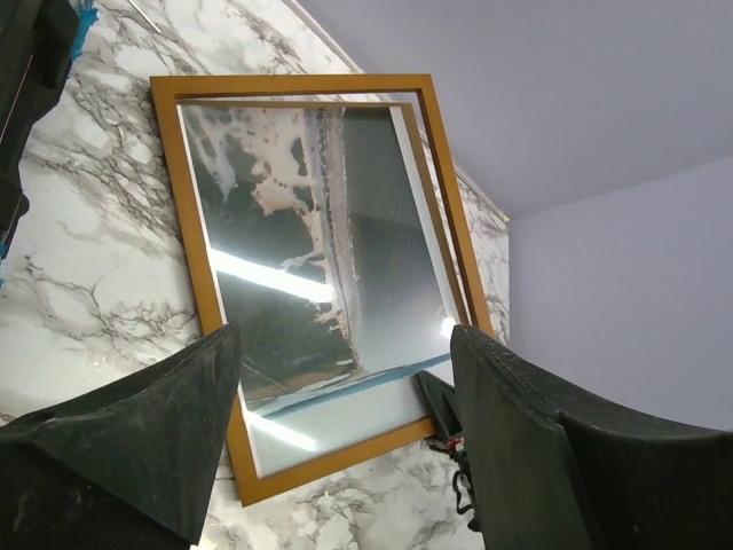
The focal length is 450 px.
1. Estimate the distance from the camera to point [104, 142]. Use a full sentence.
The distance from the camera to point [104, 142] comes out to 41.5 centimeters.
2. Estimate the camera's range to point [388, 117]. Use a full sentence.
Relative to the camera, point [388, 117] sits at a depth of 57.5 centimeters.
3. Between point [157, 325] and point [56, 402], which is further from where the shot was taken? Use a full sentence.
Of point [56, 402] and point [157, 325], the camera is farther from point [157, 325].
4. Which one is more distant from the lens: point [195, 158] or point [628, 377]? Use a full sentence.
Measured from the camera, the farther of point [195, 158] and point [628, 377] is point [628, 377].
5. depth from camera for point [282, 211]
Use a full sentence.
The estimated depth of point [282, 211] from the camera is 50.6 centimeters.
